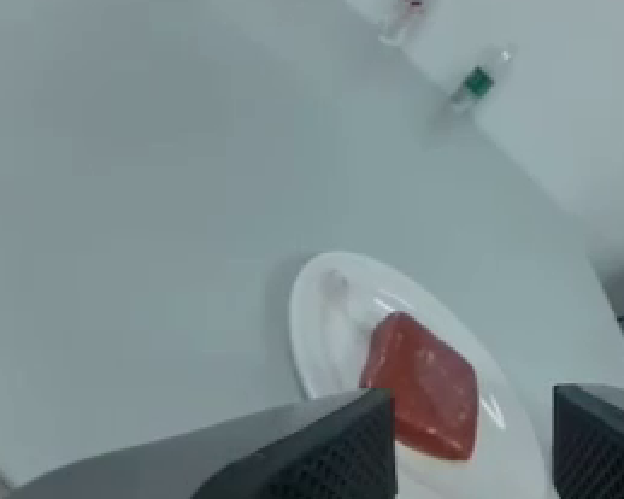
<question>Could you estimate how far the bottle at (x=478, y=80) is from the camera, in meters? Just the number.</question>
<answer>0.763</answer>
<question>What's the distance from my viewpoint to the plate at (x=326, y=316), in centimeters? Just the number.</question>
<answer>17.5</answer>
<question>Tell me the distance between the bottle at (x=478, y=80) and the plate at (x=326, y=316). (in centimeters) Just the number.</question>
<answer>82.9</answer>
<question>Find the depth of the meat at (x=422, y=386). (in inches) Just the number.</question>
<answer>6.5</answer>
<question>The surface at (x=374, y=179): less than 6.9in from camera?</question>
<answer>no</answer>
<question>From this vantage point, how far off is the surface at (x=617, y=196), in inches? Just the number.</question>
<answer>29.9</answer>
